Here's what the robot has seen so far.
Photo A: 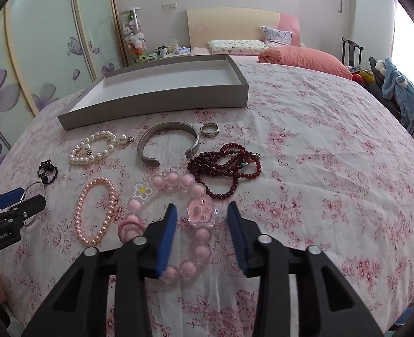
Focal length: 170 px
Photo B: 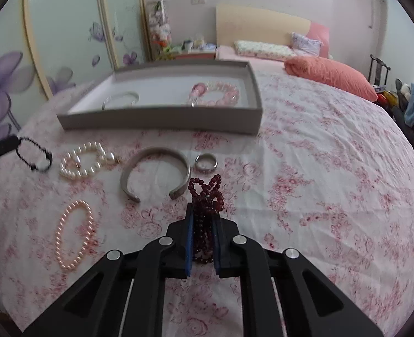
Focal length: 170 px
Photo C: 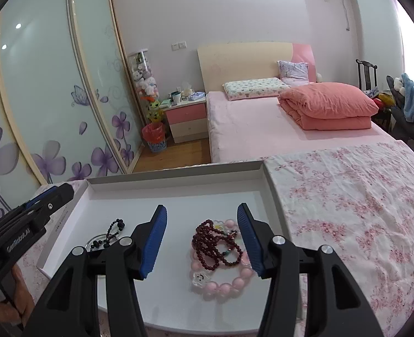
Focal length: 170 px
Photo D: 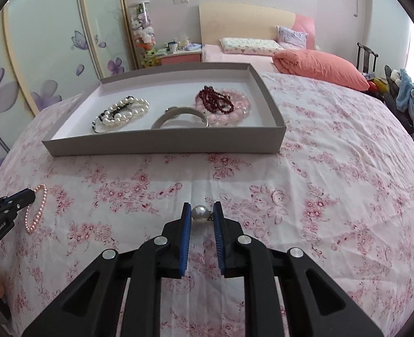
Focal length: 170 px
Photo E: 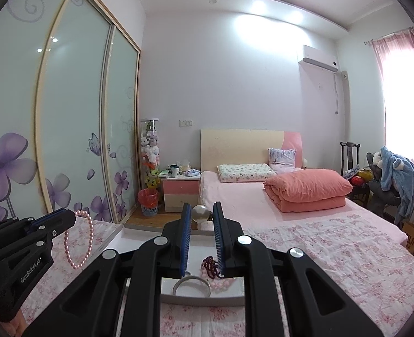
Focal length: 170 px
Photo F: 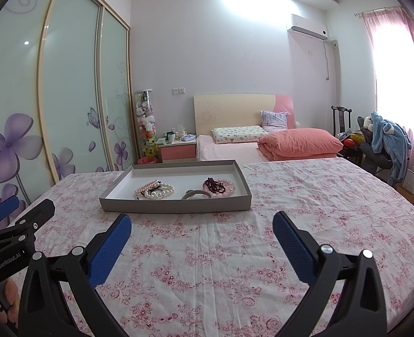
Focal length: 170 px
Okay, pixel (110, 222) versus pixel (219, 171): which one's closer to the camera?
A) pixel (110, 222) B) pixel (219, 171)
A) pixel (110, 222)
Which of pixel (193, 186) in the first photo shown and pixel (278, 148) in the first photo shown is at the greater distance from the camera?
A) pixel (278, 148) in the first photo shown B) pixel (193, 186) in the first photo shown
A) pixel (278, 148) in the first photo shown
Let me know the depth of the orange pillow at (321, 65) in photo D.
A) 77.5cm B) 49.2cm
A) 77.5cm
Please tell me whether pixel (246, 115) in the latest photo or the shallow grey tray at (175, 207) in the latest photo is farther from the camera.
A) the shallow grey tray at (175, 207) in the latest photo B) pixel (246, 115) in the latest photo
B) pixel (246, 115) in the latest photo
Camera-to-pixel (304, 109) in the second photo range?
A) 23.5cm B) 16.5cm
A) 23.5cm
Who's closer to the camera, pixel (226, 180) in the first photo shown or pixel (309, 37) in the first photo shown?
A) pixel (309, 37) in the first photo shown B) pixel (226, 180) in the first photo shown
B) pixel (226, 180) in the first photo shown
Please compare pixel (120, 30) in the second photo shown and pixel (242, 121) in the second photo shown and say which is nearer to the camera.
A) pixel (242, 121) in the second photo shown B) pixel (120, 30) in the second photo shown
A) pixel (242, 121) in the second photo shown
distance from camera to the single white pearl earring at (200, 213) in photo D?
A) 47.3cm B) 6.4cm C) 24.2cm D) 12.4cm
D) 12.4cm
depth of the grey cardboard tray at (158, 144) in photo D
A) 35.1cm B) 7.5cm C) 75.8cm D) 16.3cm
D) 16.3cm
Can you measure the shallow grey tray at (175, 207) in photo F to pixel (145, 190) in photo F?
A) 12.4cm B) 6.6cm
A) 12.4cm
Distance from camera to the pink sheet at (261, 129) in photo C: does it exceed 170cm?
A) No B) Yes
A) No
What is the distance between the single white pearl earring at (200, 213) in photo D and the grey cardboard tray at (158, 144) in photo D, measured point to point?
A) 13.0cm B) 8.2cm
B) 8.2cm
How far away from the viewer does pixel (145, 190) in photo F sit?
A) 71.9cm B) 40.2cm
B) 40.2cm
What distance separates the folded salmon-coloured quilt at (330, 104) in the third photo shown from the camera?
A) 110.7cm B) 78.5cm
B) 78.5cm
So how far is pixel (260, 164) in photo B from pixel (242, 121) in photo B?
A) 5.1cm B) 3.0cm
A) 5.1cm
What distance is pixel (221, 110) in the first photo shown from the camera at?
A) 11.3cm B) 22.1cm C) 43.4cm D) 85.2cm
B) 22.1cm
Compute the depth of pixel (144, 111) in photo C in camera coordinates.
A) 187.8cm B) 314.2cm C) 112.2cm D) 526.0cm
A) 187.8cm
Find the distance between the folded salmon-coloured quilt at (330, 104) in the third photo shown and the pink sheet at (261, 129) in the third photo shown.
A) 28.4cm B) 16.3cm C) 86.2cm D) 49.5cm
D) 49.5cm
